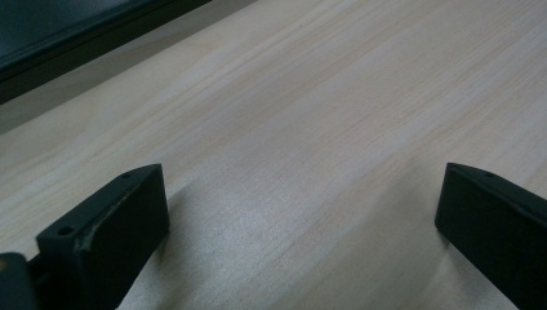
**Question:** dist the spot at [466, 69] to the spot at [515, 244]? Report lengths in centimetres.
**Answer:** 11.6 cm

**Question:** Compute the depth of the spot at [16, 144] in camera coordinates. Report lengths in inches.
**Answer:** 5.0 in

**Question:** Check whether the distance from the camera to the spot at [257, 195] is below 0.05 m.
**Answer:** no

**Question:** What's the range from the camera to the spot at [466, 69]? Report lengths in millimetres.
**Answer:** 147 mm

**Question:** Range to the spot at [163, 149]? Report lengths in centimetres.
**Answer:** 12.5 cm

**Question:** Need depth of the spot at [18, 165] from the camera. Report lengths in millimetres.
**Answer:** 121 mm

